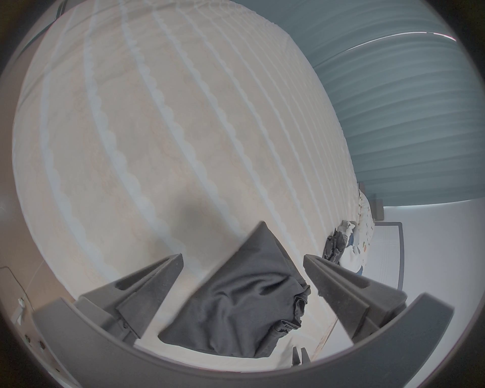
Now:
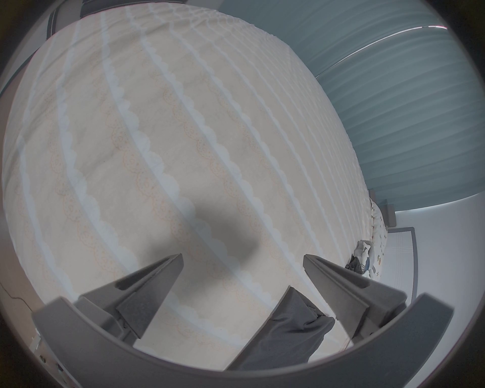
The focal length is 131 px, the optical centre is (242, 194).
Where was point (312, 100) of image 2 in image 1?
[302, 80]
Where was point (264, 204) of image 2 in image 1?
[236, 132]
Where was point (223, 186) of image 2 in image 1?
[200, 108]
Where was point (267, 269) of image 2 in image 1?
[235, 191]
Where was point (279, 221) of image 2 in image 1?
[251, 151]
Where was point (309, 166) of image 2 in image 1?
[288, 124]
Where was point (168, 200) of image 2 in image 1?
[154, 106]
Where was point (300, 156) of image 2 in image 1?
[279, 113]
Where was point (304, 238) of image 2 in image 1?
[278, 180]
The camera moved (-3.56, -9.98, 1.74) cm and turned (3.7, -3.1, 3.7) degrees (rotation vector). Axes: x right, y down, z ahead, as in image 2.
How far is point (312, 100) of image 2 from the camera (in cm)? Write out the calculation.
Match in image 1: (302, 80)
Lens distortion: too large to triangulate
Depth ≈ 43.1 cm
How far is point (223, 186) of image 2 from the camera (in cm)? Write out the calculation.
Match in image 1: (200, 108)
Lens distortion: too large to triangulate
Depth ≈ 15.6 cm
